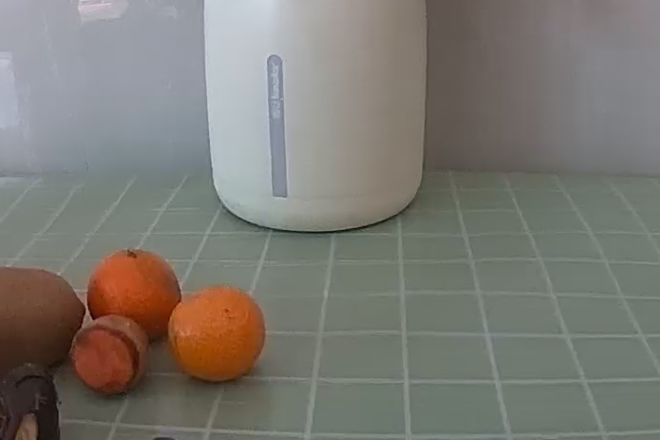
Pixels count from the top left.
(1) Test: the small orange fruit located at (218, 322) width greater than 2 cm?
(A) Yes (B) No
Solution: A
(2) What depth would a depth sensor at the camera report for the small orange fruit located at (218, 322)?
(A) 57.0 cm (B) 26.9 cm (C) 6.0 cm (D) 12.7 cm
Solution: B
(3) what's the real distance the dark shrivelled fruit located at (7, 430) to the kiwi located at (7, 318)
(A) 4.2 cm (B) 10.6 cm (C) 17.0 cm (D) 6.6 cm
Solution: D
